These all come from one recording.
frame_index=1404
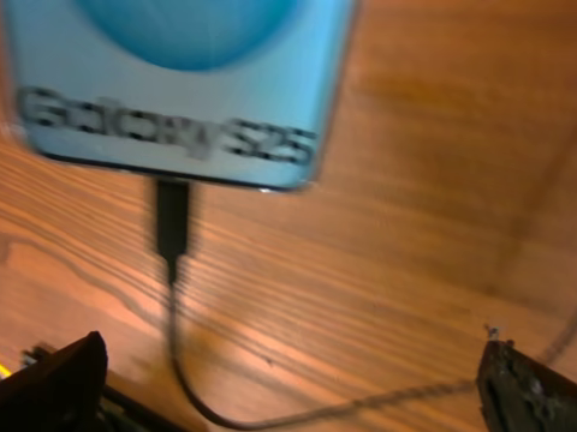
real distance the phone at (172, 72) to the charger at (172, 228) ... 4.4 cm
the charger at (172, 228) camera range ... 10.8 cm
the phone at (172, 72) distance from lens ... 8.0 cm
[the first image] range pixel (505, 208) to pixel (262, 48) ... 23.7 cm
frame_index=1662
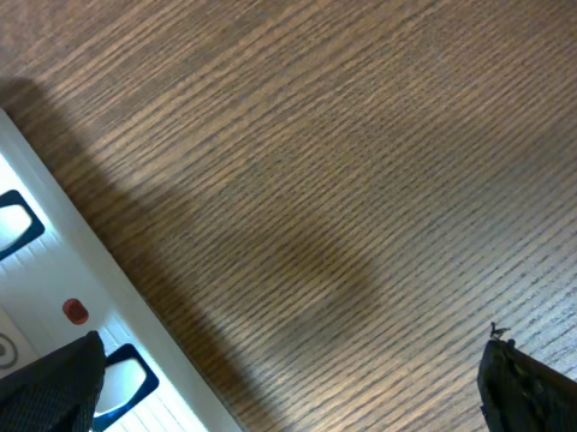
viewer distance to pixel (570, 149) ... 12.5 cm
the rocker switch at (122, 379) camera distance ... 11.0 cm
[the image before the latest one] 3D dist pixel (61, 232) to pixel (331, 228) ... 31.8 cm
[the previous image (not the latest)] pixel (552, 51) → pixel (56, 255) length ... 50.2 cm
